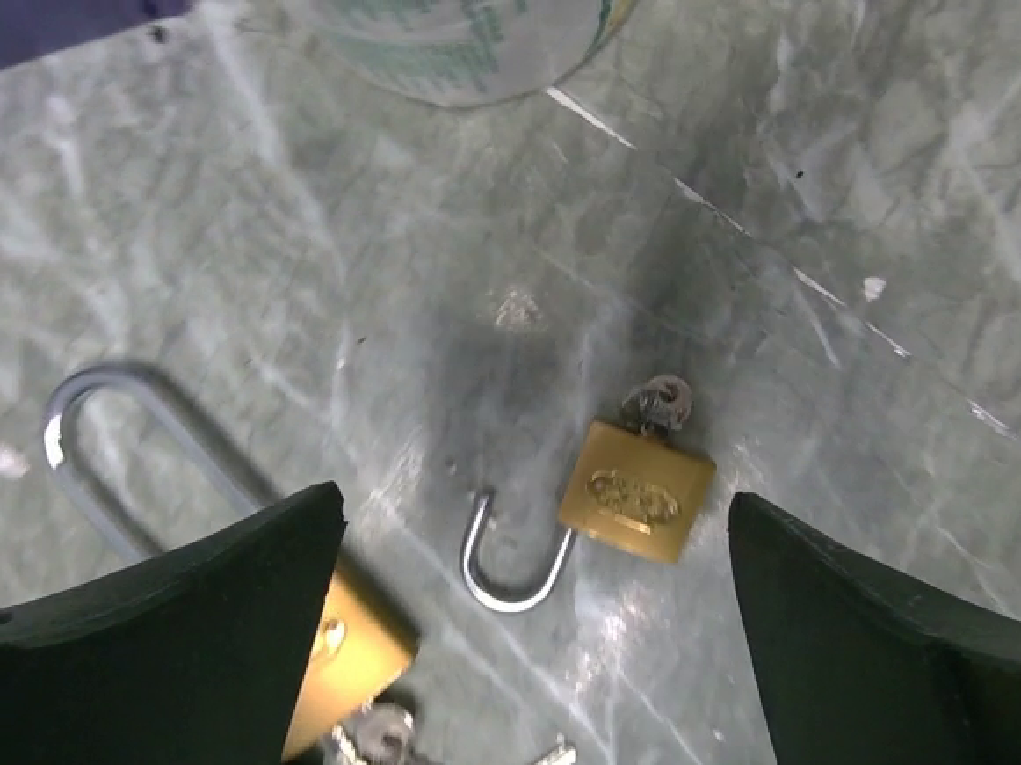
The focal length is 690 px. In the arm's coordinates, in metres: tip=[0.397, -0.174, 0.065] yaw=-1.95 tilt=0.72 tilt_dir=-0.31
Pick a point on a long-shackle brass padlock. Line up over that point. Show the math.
Long-shackle brass padlock: pixel (364, 646)
Going straight down, the gripper lands at: (551, 459)
Offset right in the image ≈ -0.053 m
Offset up in the image ≈ -0.054 m
Image right, in the arm's axes = (cos(yaw), sin(yaw)) = (cos(-1.95), sin(-1.95)) = (-0.370, -0.929)
Image up, in the arm's axes = (-sin(yaw), cos(yaw)) = (0.929, -0.370)
Move = offset right × image right + offset up × image up = -0.053 × (-0.370, -0.929) + (-0.054) × (0.929, -0.370) = (-0.031, 0.069) m
New position = tip + move = (0.397, -0.174) + (-0.031, 0.069) = (0.366, -0.105) m
Length of the move = √((-0.031)² + 0.069²) = 0.076 m
Lined up before moving (within 0.02 m)? 0.076 ≥ 0.02, so no
